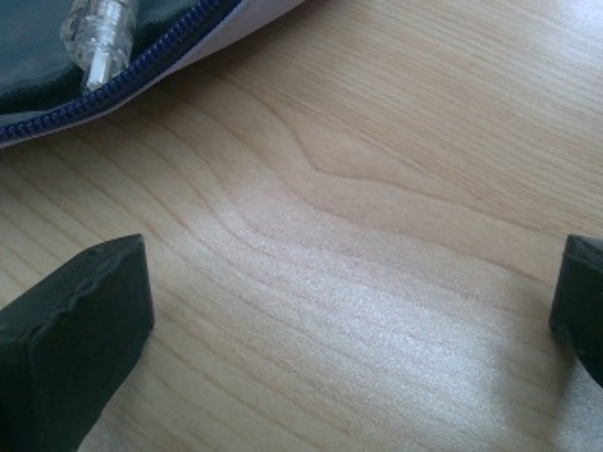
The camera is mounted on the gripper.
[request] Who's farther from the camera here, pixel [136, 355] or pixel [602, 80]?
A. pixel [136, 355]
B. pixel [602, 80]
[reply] B. pixel [602, 80]
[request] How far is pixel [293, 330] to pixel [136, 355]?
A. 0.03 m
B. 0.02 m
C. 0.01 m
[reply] A. 0.03 m
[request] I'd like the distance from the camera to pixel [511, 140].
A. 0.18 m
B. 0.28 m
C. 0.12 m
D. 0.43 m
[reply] C. 0.12 m
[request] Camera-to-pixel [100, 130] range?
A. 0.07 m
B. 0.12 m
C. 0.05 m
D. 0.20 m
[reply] B. 0.12 m
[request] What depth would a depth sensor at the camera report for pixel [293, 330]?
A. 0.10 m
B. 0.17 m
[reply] A. 0.10 m
